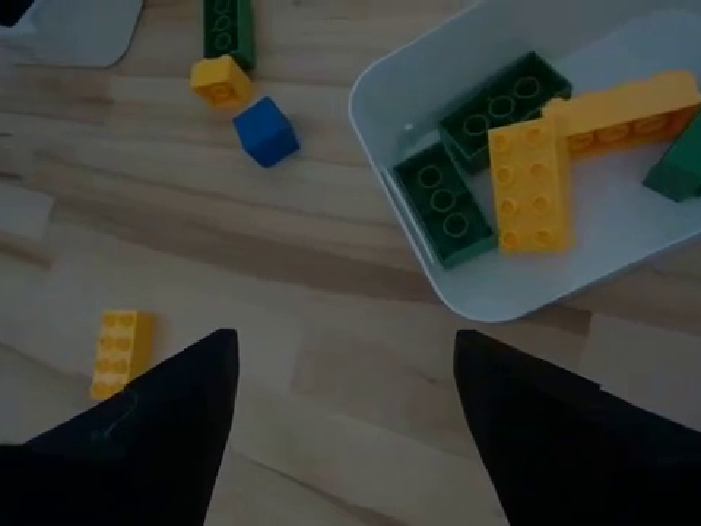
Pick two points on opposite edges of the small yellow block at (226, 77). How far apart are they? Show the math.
Physical span ≈ 3.3 cm
Opposite edges: (206, 98), (238, 66)
Span in the image = √((238 - 206)² + (98 - 66)²) = 45 px
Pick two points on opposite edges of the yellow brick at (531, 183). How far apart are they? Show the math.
Physical span ≈ 6.2 cm
Opposite edges: (526, 123), (538, 252)
Span in the image = √((538 - 526)² + (252 - 123)²) = 130 px
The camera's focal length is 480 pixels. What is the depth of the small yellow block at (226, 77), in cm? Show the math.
Depth = focal length · physical span / span in the image = 480 · 3.3 / 45 = 35.2 cm
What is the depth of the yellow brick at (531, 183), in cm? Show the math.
Depth = focal length · physical span / span in the image = 480 · 6.2 / 130 = 22.9 cm
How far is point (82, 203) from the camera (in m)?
0.403
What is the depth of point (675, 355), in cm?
22.6
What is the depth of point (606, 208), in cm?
24.8
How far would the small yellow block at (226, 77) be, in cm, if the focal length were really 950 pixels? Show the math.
Depth = focal length · physical span / span in the image = 950 · 3.3 / 45 = 69.7 cm
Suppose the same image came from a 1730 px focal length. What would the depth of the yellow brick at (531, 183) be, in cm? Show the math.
Depth = focal length · physical span / span in the image = 1730 · 6.2 / 130 = 82.5 cm
